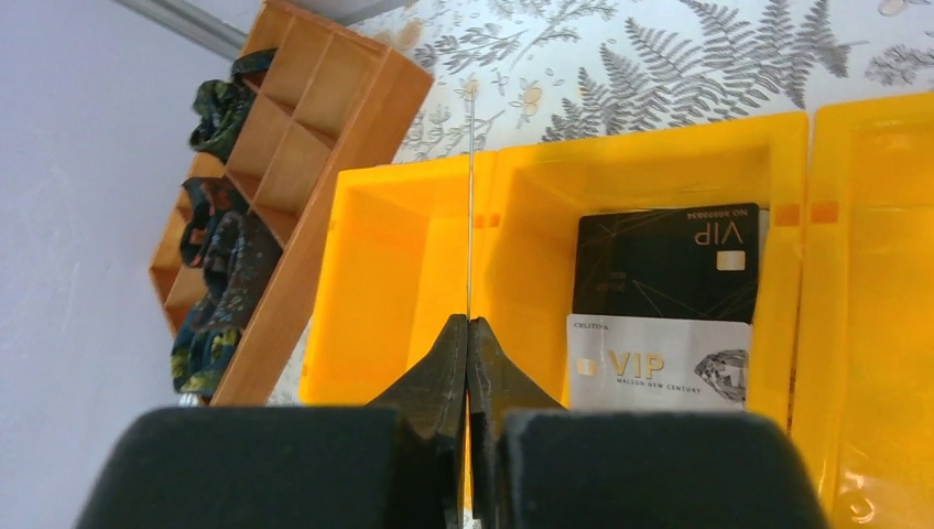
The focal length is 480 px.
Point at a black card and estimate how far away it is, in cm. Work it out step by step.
Position in the image: (666, 259)
Opposite edges: (664, 317), (669, 210)
Size in the image = sqrt((669 - 664)**2 + (317 - 210)**2) = 107 px
Actual size ~ 5.1 cm
Depth = focal length * actual size / size in the image = 480 * 5.1 / 107 = 22.9 cm
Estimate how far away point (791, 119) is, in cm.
14.9
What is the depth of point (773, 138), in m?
0.152
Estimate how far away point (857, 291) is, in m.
0.190
